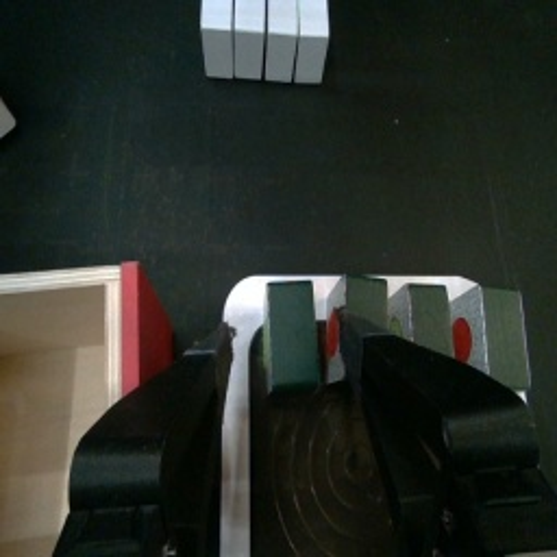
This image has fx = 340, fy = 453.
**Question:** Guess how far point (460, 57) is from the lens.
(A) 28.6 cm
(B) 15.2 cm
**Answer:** A

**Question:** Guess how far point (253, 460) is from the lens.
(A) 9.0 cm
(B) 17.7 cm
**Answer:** B

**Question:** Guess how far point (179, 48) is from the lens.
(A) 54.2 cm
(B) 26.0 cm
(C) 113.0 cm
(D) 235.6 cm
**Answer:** B

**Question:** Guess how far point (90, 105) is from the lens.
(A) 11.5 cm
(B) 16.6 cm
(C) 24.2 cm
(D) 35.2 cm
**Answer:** C

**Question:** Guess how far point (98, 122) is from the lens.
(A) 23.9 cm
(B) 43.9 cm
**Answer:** A

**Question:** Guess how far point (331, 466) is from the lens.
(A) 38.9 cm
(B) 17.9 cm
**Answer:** B

